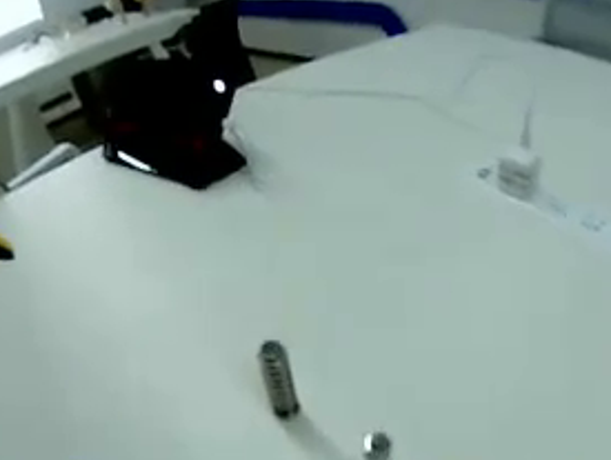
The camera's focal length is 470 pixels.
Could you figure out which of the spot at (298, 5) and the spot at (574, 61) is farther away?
Farther: the spot at (298, 5)

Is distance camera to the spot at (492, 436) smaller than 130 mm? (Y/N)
N

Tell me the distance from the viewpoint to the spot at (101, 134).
Somewhere near 2832 mm.

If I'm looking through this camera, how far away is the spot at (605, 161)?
Roughly 447 mm from the viewpoint.

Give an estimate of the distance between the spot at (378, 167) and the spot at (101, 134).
Straight line: 2801 mm.

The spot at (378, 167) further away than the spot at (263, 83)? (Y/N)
N

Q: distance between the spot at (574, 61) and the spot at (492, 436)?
~807 mm

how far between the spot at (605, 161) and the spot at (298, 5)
My estimate is 3115 mm.

